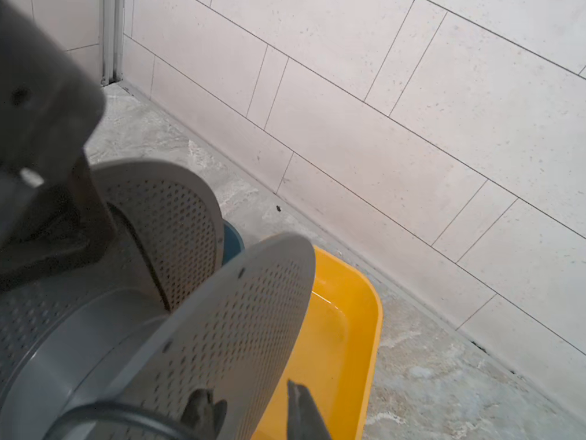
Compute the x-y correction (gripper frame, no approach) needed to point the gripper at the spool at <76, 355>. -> Left 0.060 meters / down 0.024 meters.
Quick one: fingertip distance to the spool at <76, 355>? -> About 0.075 meters.
